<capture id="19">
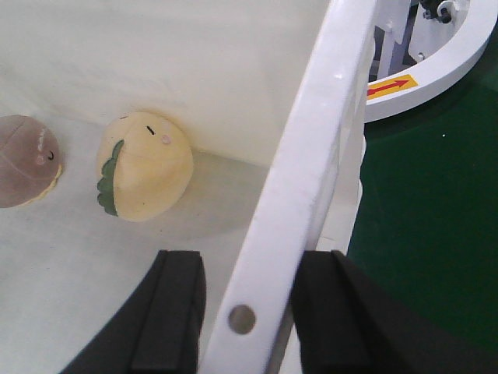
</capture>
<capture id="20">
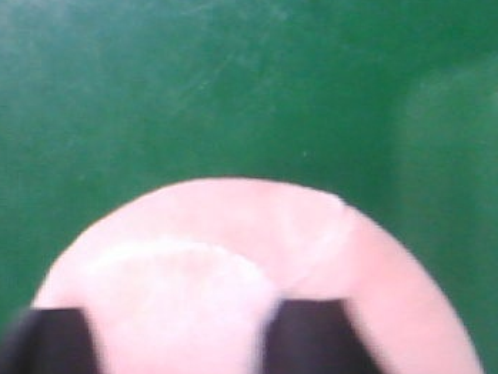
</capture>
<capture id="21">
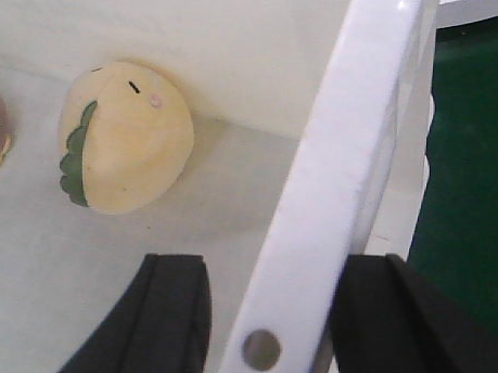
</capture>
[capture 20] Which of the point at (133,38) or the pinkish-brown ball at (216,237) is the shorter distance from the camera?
the pinkish-brown ball at (216,237)

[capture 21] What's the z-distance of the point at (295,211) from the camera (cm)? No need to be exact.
10 cm

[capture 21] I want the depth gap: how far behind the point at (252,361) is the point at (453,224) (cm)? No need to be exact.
30 cm

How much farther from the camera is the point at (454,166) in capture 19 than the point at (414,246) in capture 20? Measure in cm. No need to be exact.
26 cm

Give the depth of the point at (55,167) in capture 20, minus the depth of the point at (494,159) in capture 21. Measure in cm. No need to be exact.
-25 cm

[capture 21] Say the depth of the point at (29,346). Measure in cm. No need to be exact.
33 cm

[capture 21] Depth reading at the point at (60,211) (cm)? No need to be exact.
35 cm

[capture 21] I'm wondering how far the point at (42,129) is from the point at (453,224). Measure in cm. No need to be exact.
30 cm

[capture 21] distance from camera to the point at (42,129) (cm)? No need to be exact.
37 cm

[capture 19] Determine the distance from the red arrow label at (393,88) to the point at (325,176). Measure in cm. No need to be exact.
38 cm

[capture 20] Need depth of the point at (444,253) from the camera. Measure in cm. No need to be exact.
17 cm

